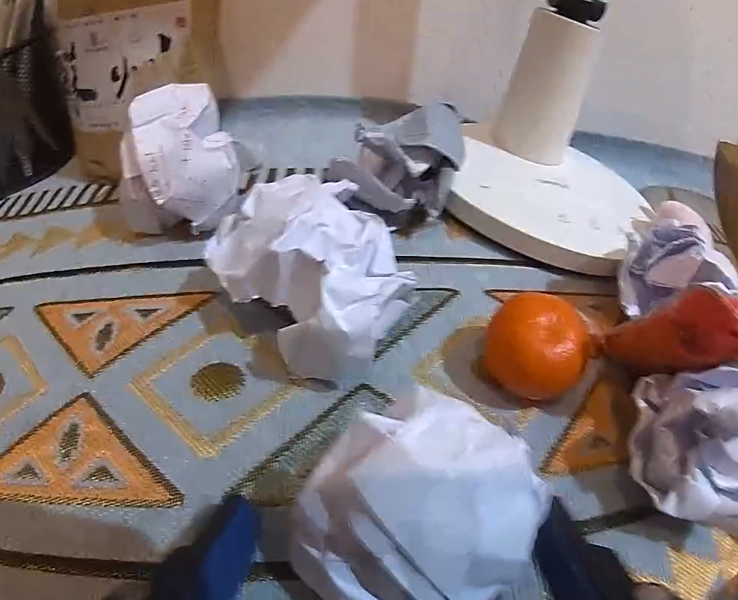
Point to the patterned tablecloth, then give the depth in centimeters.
(94, 361), 14.9 cm

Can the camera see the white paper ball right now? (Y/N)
Y

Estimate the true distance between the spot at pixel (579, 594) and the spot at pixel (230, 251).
14.4 cm

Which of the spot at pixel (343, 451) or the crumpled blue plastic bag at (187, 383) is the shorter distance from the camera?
I don't see a crumpled blue plastic bag.

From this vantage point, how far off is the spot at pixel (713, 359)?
11.9 cm

